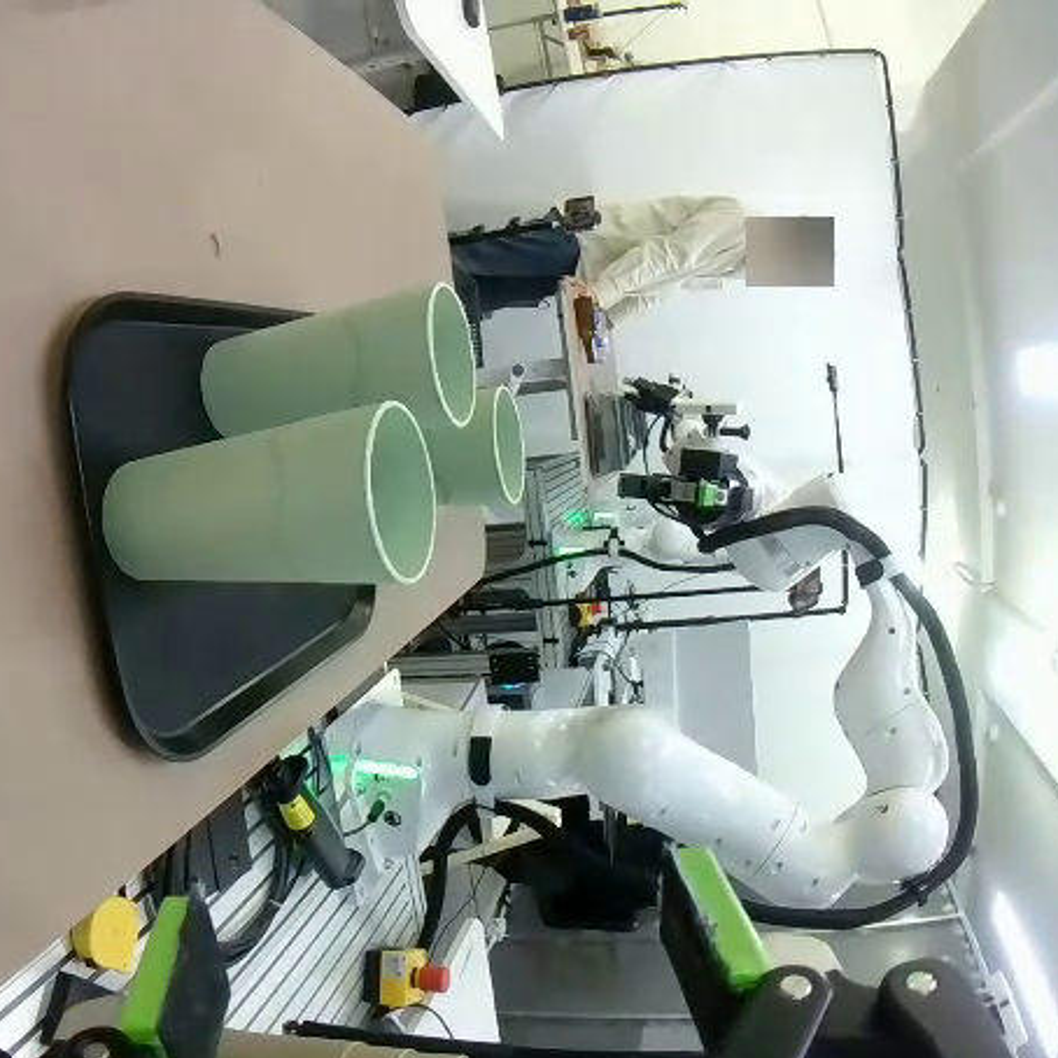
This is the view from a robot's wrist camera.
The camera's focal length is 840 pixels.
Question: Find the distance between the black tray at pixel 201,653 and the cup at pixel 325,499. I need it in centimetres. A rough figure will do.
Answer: Around 17cm, point to point.

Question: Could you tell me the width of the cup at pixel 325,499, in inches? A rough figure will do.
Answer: I'd say 3in.

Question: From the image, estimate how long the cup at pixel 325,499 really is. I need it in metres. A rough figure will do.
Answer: Roughly 0.17m at its longest.

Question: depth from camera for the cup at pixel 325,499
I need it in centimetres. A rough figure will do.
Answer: Roughly 36cm.

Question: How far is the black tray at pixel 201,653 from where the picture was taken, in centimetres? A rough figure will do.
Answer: Looks like 48cm.

